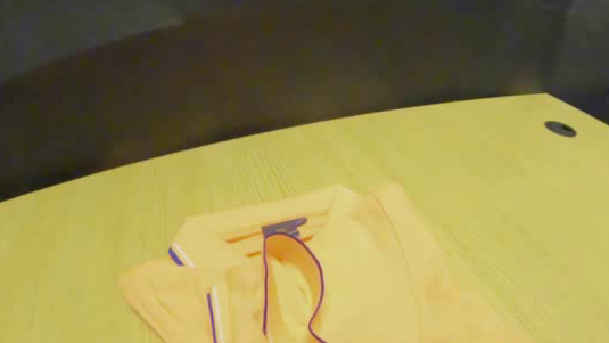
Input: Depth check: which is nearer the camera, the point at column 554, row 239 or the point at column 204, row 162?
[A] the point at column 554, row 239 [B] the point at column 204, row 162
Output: A
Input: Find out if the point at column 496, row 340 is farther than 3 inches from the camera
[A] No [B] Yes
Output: B
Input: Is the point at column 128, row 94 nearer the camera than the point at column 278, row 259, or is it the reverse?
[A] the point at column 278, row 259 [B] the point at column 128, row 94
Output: A
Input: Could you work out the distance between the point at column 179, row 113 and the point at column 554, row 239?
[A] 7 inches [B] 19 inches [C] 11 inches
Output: B
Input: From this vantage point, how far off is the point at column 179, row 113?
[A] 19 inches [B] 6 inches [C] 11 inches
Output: A
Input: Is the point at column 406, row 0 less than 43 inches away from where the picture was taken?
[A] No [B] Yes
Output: B
